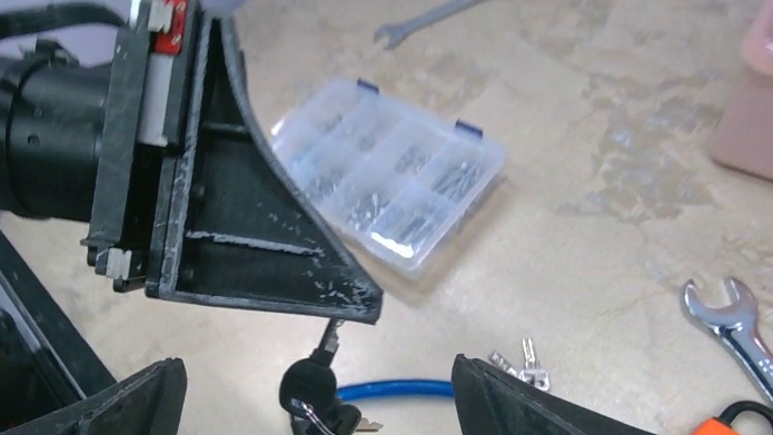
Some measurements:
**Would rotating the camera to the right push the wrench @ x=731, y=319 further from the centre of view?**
no

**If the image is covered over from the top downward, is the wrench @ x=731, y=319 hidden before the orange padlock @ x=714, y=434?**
yes

